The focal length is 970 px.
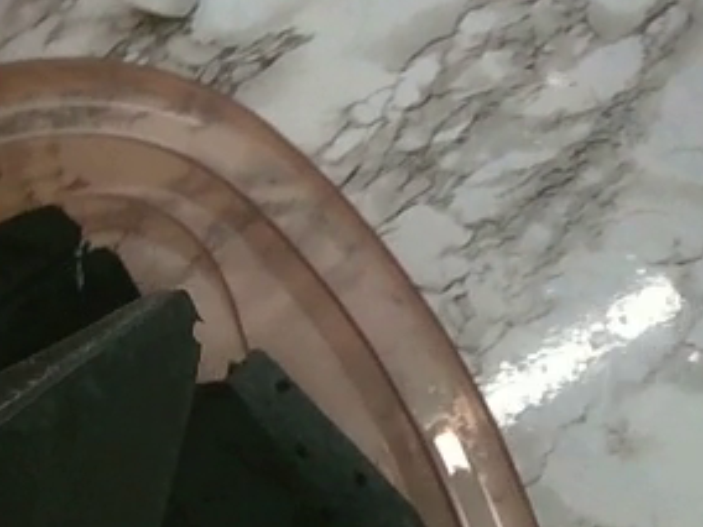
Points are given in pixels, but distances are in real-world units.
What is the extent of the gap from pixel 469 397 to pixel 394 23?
0.239 m

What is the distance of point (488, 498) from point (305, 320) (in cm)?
9.1

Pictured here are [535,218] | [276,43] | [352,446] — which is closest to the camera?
[352,446]

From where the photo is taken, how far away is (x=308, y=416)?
12.84 inches

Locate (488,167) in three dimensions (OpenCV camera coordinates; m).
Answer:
(0.064, -0.045, 0.442)

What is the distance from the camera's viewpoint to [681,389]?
1.321ft

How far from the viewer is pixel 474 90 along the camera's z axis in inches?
18.01

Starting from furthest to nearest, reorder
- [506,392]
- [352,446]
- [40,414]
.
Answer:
[506,392] → [352,446] → [40,414]

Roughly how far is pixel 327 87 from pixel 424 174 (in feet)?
0.206

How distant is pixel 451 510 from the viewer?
0.294 meters

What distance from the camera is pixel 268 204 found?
327 mm

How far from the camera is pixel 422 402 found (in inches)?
11.95

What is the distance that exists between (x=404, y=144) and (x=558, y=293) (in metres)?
0.098

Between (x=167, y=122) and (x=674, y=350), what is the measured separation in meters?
0.231

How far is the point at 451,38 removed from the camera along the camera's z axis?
1.537 ft

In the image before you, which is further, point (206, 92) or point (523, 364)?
point (523, 364)

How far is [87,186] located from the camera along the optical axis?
0.366 metres

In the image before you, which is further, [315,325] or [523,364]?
[523,364]

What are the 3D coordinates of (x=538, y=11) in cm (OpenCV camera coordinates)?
(9.4, -12.7, 47.6)

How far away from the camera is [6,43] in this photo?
464 mm

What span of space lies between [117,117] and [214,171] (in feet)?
0.122

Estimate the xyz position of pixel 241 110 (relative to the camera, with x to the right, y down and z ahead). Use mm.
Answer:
(-36, -51, 328)
